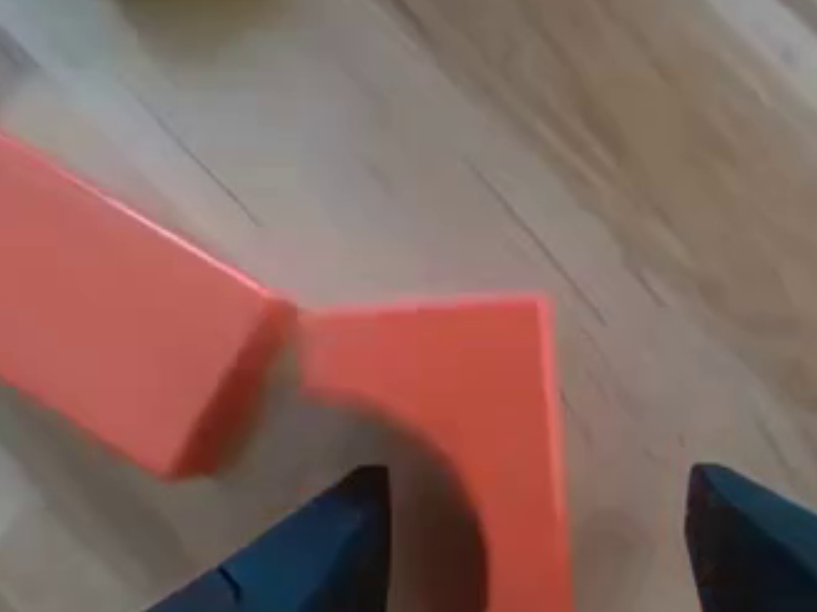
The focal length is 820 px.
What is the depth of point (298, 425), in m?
0.118
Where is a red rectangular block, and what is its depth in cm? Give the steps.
Position in the image: (33, 308)
Opposite edges: (1, 377), (109, 198)
Apparent span = sqrt((109 - 1)^2 + (377 - 198)^2) = 209 px
Actual span ≈ 2.8 cm
Depth = focal length * actual span / apparent span = 820 * 2.8 / 209 = 11.0 cm
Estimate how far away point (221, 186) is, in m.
0.121
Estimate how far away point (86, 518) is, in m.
0.118
